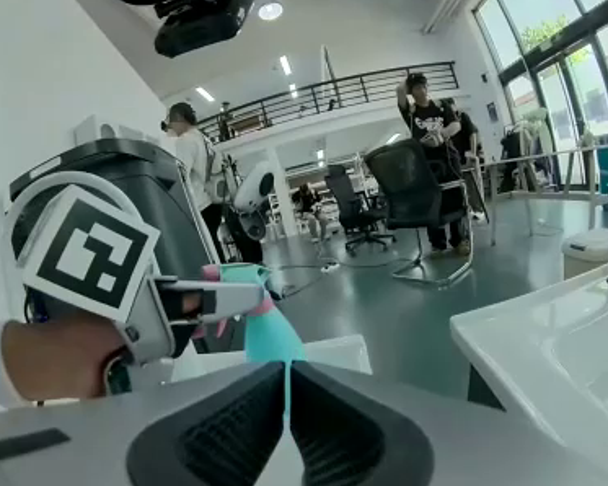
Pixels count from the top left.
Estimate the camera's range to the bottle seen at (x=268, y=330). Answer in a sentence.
Looking through the camera, the bottle seen at (x=268, y=330) is about 26 centimetres away.

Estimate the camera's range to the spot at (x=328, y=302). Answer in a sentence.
Looking through the camera, the spot at (x=328, y=302) is about 172 centimetres away.

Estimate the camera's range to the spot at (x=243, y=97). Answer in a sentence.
Looking through the camera, the spot at (x=243, y=97) is about 519 centimetres away.

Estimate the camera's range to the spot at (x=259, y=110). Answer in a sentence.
Looking through the camera, the spot at (x=259, y=110) is about 529 centimetres away.

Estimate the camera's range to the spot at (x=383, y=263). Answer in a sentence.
Looking through the camera, the spot at (x=383, y=263) is about 223 centimetres away.

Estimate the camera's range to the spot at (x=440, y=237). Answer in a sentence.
Looking through the camera, the spot at (x=440, y=237) is about 204 centimetres away.

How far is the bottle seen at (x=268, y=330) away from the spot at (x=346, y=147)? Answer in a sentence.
The bottle seen at (x=268, y=330) and the spot at (x=346, y=147) are 592 centimetres apart.

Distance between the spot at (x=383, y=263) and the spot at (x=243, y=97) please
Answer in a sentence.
A string stretched from the spot at (x=383, y=263) to the spot at (x=243, y=97) would measure 513 centimetres.

